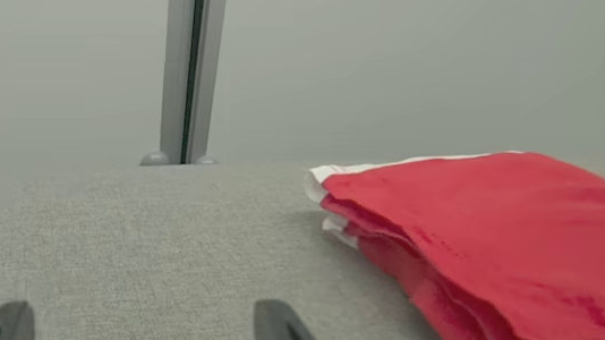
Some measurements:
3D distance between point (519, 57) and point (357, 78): 229 mm
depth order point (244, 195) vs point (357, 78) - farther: point (357, 78)
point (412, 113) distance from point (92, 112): 433 mm
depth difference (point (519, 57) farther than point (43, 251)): 607 mm
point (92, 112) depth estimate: 675 mm
